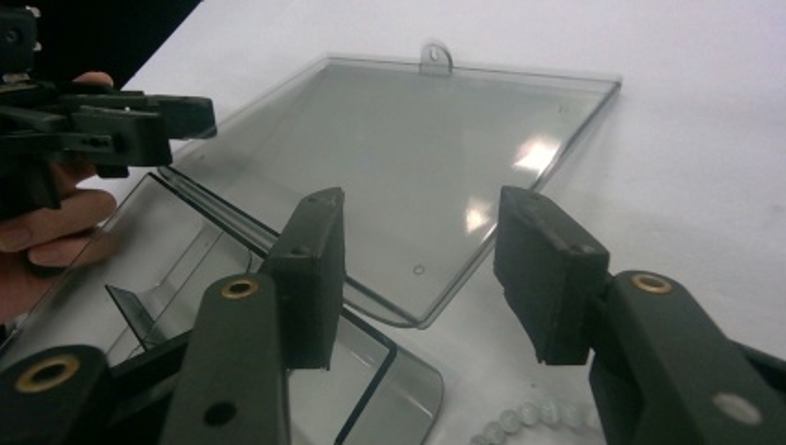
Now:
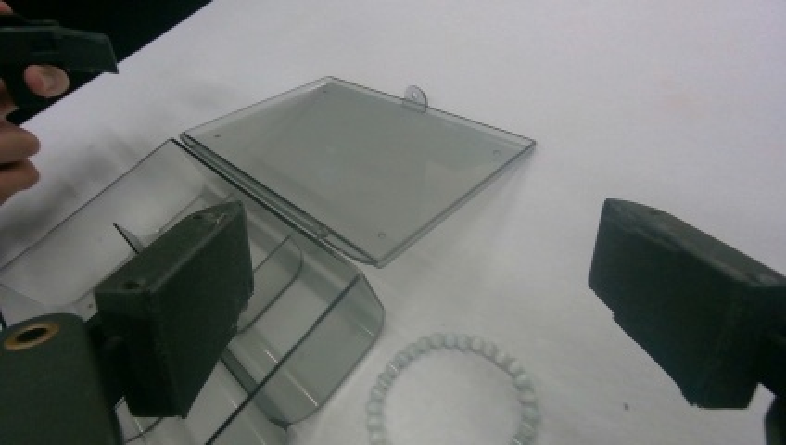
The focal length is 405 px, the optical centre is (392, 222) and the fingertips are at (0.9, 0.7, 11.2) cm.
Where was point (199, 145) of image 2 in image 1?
[178, 175]
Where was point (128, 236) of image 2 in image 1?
[120, 298]
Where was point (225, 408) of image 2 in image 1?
out of view
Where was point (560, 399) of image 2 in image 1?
out of view
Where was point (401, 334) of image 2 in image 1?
[473, 405]
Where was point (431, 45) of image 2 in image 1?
out of view
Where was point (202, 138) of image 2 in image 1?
[185, 163]
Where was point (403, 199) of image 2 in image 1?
[442, 200]
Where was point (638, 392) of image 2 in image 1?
out of view
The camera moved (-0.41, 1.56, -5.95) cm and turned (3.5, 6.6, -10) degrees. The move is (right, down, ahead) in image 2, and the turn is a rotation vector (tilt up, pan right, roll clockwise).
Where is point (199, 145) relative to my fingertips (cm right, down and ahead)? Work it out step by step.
Same point in image 1: (178, 175)
Lens distortion: small
Corrected for the turn = (178, 175) rotated by (-3.5, -6.6, 10) degrees = (127, 155)
Shift in x = 127 − 199 = -72 px
Pixels from centre = 127 − 392 = -265 px
Depth = (focal length × move right − pixels from centre × move ahead) ÷ shift = (405 × (-0.41) − (-265) × (-5.95)) ÷ (-72) = (-166.05 − 1576.75) ÷ (-72) = -1742.8 ÷ (-72) = 24.2 cm
Right of the camera = (x − centre x) × depth ÷ focal length = (199 − 392) × 24.2 ÷ 405 = -11.5 cm
Down from the camera = (y − centre y) × depth ÷ focal length = (145 − 222) × 24.2 ÷ 405 = -4.6 cm
From the fingertips = (right, down, depth) − fingertips = (-11.5, -4.6, 24.2) − (0.9, 0.7, 11.2) = (-12.4, -5.3, 13.0) cm
Between the fingers? no
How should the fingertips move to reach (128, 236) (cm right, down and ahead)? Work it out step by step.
Same point in image 1: (120, 298)
Lens distortion: small
Corrected for the turn = (120, 298) rotated by (-3.5, -6.6, 10) degrees = (30, 274)
Shift in x = 30 − 128 = -98 px
Pixels from centre = 30 − 392 = -362 px
Depth = (focal length × move right − pixels from centre × move ahead) ÷ shift = (405 × (-0.41) − (-362) × (-5.95)) ÷ (-98) = (-166.05 − 2153.9) ÷ (-98) = -2319.95 ÷ (-98) = 23.7 cm
Right of the camera ≈ -15.6 cm
Down from the camera ≈ 0.8 cm
From the fingertips = (right, down, depth) − fingertips = (-15.6, 0.8, 23.7) − (0.9, 0.7, 11.2) = (-16.5, 0.1, 12.5) cm
Between the fingers? no
